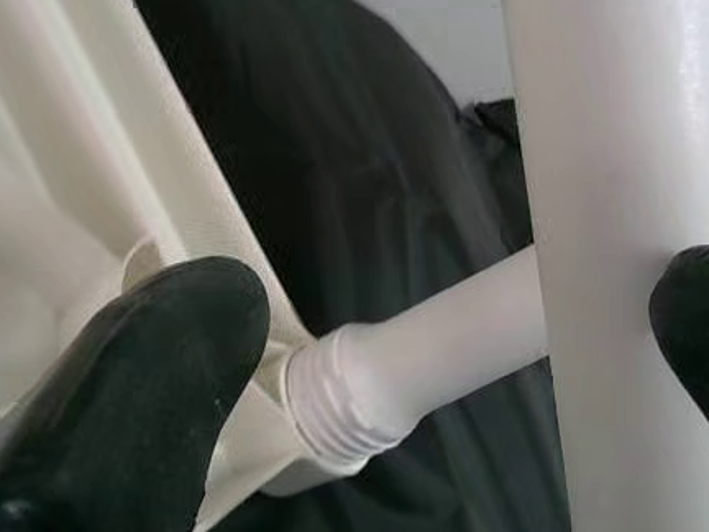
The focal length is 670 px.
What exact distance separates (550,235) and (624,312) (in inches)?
0.65

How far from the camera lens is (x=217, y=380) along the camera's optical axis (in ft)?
0.286

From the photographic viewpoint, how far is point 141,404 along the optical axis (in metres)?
0.069

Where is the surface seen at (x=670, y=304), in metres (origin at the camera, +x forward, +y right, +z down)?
(0.091, 0.045, 0.006)

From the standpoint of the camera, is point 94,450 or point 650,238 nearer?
point 94,450

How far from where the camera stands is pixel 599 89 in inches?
3.66

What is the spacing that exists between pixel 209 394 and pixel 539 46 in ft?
0.222

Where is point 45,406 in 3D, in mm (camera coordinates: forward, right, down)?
(64, -28, 13)

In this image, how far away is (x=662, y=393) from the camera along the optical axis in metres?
0.098

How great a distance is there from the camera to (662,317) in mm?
93

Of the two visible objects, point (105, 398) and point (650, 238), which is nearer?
point (105, 398)

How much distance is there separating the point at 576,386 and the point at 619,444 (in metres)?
0.011

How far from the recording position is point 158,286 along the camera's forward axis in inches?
3.29

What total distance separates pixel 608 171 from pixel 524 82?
1.9 centimetres

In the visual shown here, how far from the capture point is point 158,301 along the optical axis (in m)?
0.080

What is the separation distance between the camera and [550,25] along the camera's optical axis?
95mm

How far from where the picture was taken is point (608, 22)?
9.0 centimetres

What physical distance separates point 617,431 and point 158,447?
2.81 inches

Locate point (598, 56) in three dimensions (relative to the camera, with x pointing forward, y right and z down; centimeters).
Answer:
(9.2, 3.5, -3.0)

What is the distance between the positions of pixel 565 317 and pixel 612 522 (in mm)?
36
